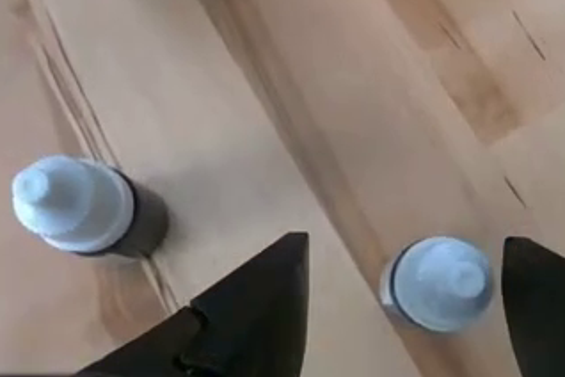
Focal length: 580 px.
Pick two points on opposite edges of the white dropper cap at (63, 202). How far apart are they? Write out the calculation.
Real size ≈ 2.3 cm
Edges: (12, 192), (132, 217)
Size in pixels = √((132 - 12)² + (217 - 192)²) = 123 px
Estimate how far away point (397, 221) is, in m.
0.14
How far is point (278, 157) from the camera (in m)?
0.15
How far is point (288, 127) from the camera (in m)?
0.15
